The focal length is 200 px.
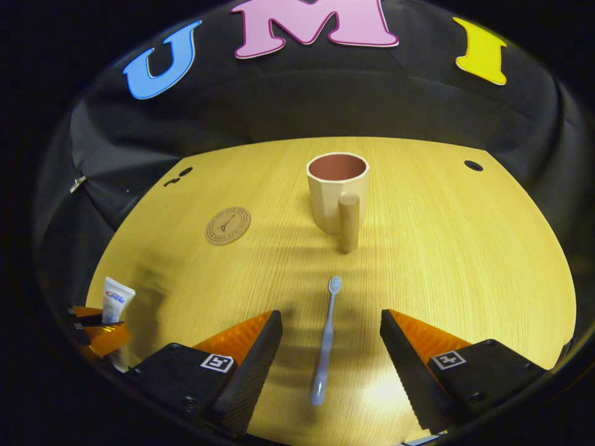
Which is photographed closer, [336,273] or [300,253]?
[336,273]

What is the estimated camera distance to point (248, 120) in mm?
492

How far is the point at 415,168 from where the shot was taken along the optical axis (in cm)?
35.7

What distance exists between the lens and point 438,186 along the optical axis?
30.5 cm

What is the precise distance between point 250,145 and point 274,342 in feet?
2.04

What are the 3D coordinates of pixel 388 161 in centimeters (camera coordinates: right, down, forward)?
(19.6, -15.6, 39.0)

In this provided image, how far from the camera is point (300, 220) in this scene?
0.31 meters

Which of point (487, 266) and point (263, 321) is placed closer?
point (263, 321)

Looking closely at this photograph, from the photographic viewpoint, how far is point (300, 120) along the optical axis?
1.563 ft

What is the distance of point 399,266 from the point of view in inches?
8.55

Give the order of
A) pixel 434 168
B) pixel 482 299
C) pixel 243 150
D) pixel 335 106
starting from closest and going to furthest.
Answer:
1. pixel 482 299
2. pixel 434 168
3. pixel 335 106
4. pixel 243 150

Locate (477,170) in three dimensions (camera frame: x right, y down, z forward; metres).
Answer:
(0.427, -0.153, 0.321)

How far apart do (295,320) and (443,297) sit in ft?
0.58

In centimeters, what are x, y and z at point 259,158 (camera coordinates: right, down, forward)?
(-10.6, -19.3, 50.4)

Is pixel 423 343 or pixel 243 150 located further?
pixel 243 150

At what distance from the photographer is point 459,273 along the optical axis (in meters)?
0.18

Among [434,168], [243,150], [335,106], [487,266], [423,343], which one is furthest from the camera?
[243,150]

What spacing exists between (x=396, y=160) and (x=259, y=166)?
32.6 centimetres

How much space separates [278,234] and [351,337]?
0.19m

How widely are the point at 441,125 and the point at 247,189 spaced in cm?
53.4

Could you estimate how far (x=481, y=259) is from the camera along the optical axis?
0.18 metres

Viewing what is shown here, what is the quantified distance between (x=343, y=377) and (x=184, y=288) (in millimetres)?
257

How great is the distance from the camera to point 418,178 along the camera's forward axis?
1.093 ft
